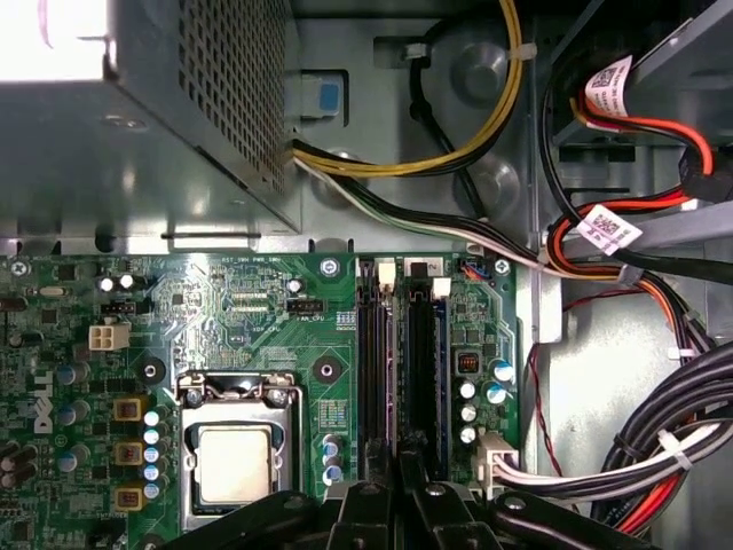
1. Please tell me whether the surface at (30,92) or the surface at (94,279) is farther from the camera.
The surface at (94,279)
2. Please report the distance between the lens and the surface at (29,147). (in inches)
3.0 inches
3. Distance of the surface at (530,126) from the lens? (in inches)
7.9 inches
4. Next: depth of the surface at (214,256) minus depth of the surface at (482,512). (in inches)
3.9 inches
5. What's the depth of the surface at (434,241) in this frame? (in inches)
7.7 inches
6. What distance is there between the surface at (94,279) and the surface at (30,92)? (in inches)
6.2 inches
7. The surface at (434,241) to the surface at (482,512), how far? (in inches)
4.8 inches
